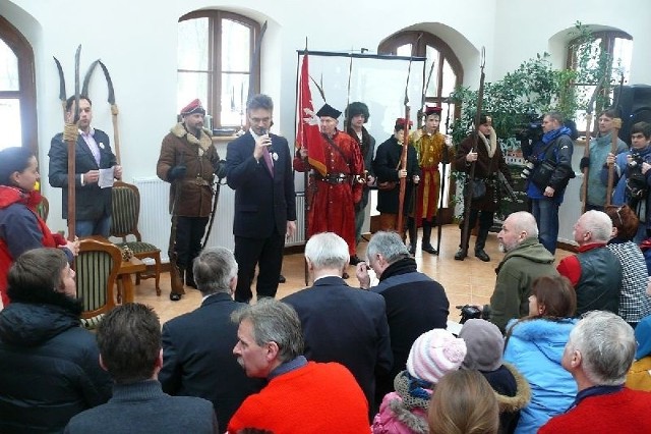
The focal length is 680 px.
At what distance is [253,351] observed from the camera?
201cm

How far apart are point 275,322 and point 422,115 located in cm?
576

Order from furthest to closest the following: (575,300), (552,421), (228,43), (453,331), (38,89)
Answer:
(228,43)
(38,89)
(453,331)
(575,300)
(552,421)

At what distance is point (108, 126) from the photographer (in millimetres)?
5922

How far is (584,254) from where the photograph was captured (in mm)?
3535

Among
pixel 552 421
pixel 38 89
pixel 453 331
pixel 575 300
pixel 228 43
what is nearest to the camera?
pixel 552 421

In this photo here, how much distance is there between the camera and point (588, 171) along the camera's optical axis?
672 cm

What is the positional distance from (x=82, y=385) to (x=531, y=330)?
5.48ft

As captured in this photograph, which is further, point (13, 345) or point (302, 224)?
point (302, 224)

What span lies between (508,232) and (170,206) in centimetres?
321

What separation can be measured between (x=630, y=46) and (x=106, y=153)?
19.5ft

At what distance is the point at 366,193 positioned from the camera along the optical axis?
7195 millimetres

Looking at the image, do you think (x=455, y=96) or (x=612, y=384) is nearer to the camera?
(x=612, y=384)

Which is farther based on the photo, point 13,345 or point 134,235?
point 134,235

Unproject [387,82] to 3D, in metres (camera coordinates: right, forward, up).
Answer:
(0.67, 7.39, 1.47)

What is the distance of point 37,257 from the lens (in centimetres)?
240

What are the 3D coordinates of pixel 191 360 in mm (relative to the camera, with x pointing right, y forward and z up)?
(-462, 2350, -494)

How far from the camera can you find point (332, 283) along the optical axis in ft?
8.70

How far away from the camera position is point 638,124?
235 inches

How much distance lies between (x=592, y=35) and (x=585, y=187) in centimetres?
233

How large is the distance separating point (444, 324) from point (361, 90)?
4.64 metres

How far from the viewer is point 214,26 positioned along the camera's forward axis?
268 inches

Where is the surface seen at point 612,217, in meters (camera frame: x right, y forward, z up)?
(1.61, 3.81, 0.00)
